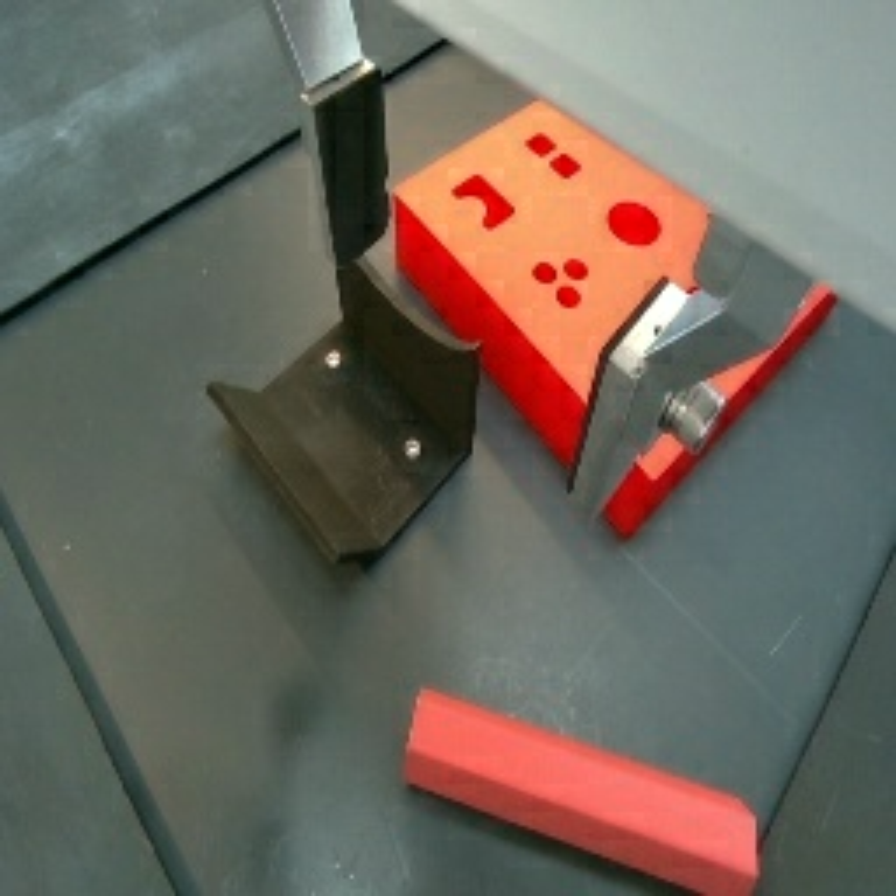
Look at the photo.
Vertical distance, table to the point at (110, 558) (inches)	0.0
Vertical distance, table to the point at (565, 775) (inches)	1.2
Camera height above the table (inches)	11.2
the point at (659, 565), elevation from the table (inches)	0.0
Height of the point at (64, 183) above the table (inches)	1.4
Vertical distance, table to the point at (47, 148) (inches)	2.0
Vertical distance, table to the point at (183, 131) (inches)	1.2
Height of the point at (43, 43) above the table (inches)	3.2
